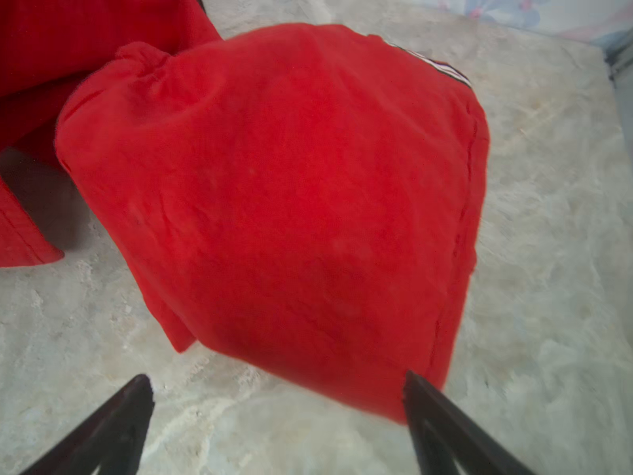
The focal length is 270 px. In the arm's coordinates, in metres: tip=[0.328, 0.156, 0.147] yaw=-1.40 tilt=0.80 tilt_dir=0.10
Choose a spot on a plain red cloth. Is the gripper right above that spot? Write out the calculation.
Plain red cloth: pixel (273, 162)
Where the gripper would land: (269, 368)
Gap right in the picture ≈ 0.000 m
Gap up in the picture ≈ 0.102 m
Picture right, in the arm's axes = (cos(yaw), sin(yaw)) = (cos(-1.40), sin(-1.40)) = (0.170, -0.985)
Picture up, in the arm's axes = (-sin(yaw), cos(yaw)) = (0.985, 0.170)
Move = gap right * picture right + gap up * picture up = 0.000 * (0.170, -0.985) + 0.102 * (0.985, 0.170) = (0.100, 0.017) m
Target = tip + move = (0.328, 0.156) + (0.100, 0.017) = (0.428, 0.173) m
Distance to move = sqrt(0.100^2 + 0.017^2) = 0.101 m
Lined up (within 0.02 m)? 0.101 >= 0.02, so no
